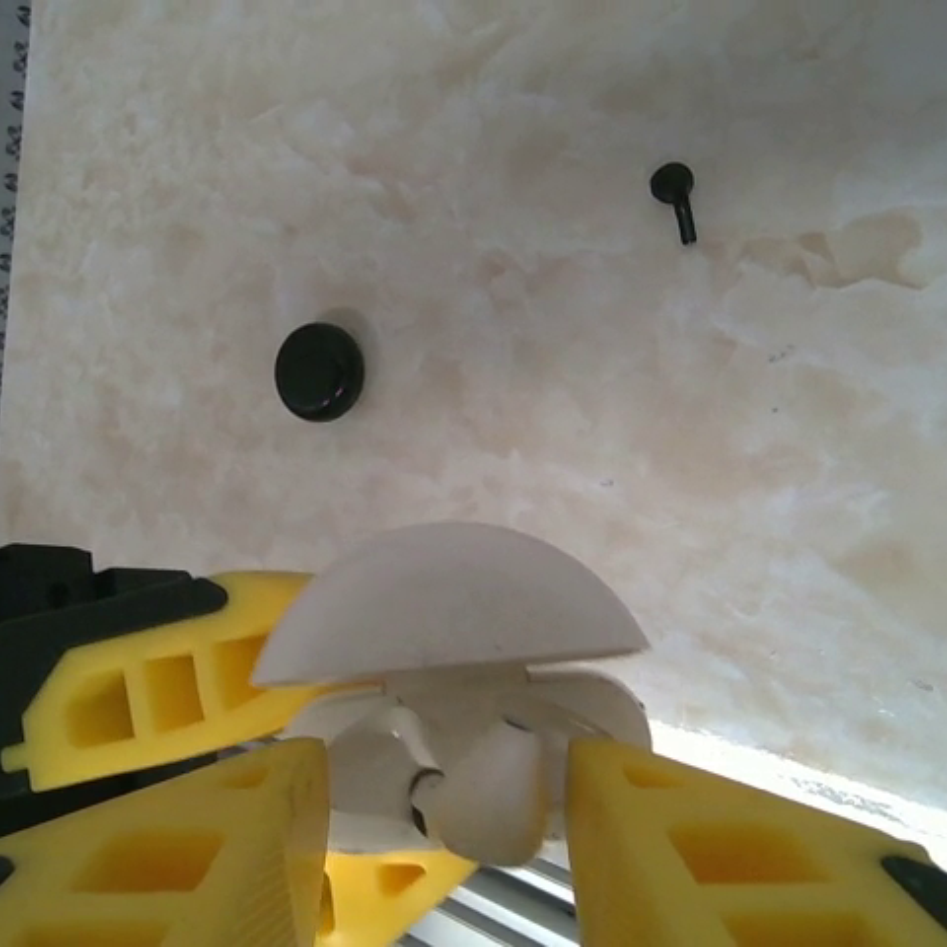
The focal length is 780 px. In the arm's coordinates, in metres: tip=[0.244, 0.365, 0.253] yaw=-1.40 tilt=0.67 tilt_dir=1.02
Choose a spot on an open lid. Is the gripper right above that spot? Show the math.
Open lid: at (442, 602)
Where the gripper would land: (447, 775)
Gap right in the image ≈ -0.003 m
Gap up in the image ≈ 0.020 m
Image right, in the arm's axes = (cos(yaw), sin(yaw)) = (cos(-1.40), sin(-1.40)) = (0.170, -0.985)
Image up, in the arm's axes = (-sin(yaw), cos(yaw)) = (0.985, 0.170)
Move = gap right × image right + gap up × image up = -0.003 × (0.170, -0.985) + 0.020 × (0.985, 0.170) = (0.019, 0.006) m
Target = tip + move = (0.244, 0.365) + (0.019, 0.006) = (0.263, 0.371) m
Length of the move = √(0.019² + 0.006²) = 0.01992 m
Lined up (within 0.02 m)? 0.01992 < 0.02, so yes
